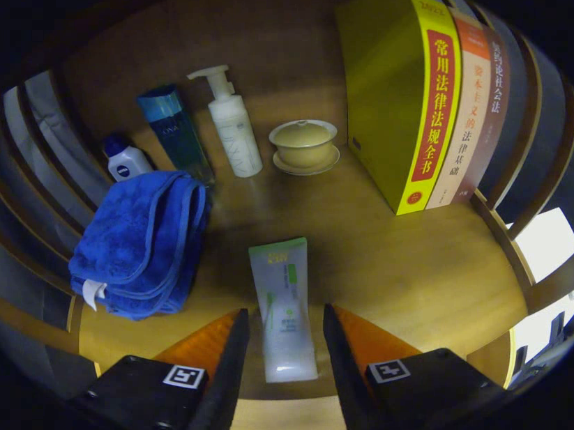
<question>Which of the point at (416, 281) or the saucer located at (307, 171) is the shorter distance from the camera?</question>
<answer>point at (416, 281)</answer>
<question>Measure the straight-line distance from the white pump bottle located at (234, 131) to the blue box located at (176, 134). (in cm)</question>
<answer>7.1</answer>
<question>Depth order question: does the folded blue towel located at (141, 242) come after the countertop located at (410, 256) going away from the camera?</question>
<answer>no</answer>
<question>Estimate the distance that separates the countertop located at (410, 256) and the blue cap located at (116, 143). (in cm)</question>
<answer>39.8</answer>
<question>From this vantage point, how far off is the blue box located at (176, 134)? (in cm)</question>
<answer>23.3</answer>
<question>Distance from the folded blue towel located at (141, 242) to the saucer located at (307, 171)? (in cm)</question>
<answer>20.8</answer>
